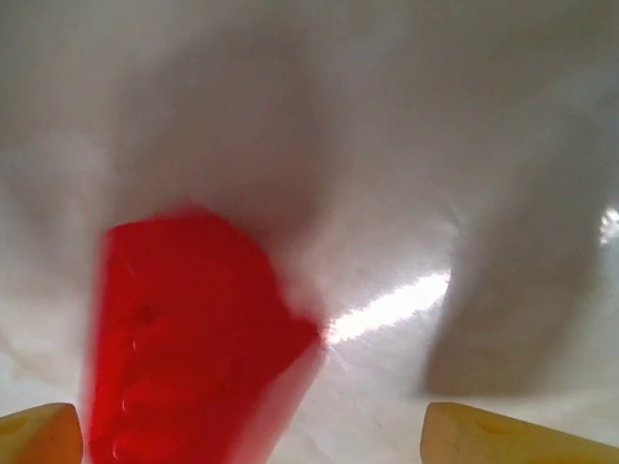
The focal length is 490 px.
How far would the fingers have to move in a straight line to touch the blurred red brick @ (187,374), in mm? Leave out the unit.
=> 19
